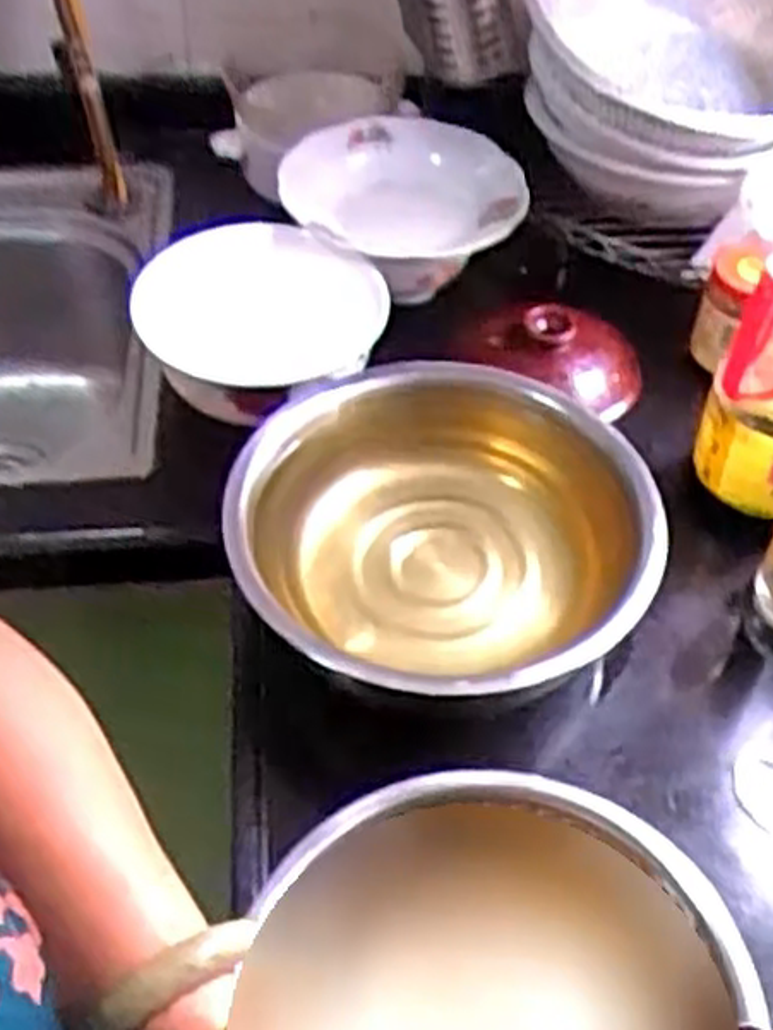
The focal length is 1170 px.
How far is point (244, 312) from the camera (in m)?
0.827
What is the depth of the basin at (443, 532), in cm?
72.8
